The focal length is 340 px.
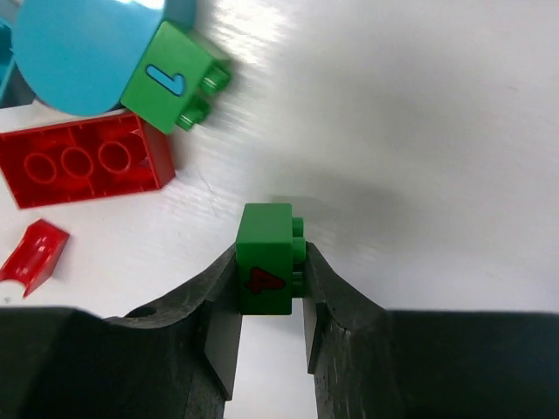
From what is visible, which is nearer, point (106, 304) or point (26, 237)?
point (26, 237)

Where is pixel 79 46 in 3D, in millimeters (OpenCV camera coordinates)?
(-66, -51, 108)

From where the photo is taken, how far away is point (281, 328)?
18.9 centimetres

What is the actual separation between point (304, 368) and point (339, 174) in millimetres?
120

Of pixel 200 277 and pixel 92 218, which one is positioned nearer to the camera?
pixel 200 277

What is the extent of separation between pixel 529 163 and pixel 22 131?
0.685 ft

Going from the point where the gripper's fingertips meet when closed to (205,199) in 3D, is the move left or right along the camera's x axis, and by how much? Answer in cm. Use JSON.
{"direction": "left", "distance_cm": 3.2}

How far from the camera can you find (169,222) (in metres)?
0.166

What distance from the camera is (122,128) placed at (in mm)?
131

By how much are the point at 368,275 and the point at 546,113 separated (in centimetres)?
10.5

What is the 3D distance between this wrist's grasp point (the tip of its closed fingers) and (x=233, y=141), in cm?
5.1

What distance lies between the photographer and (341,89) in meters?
0.141

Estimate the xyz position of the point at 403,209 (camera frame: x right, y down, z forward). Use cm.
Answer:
(5.4, 0.1, 16.0)

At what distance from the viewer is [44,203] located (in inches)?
5.55

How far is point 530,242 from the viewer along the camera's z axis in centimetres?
16.4

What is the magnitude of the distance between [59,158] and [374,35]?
0.440 feet

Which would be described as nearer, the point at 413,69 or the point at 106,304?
the point at 413,69

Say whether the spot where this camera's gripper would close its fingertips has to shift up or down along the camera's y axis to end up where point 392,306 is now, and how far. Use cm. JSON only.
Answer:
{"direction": "down", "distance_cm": 3.4}

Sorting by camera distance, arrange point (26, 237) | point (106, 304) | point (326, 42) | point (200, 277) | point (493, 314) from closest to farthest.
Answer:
point (493, 314) < point (200, 277) < point (326, 42) < point (26, 237) < point (106, 304)

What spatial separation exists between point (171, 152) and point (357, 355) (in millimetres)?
131

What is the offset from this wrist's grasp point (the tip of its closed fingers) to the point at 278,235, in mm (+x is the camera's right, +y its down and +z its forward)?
(3, -9, -28)

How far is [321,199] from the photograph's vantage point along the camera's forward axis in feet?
0.522

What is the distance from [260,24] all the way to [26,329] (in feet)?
0.428

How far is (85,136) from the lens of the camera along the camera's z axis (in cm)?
13.2

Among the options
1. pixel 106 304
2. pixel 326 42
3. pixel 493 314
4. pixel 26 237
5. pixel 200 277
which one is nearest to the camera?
pixel 493 314

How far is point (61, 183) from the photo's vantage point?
14.0cm

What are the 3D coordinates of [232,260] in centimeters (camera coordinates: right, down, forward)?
(-1.9, 1.9, 11.9)
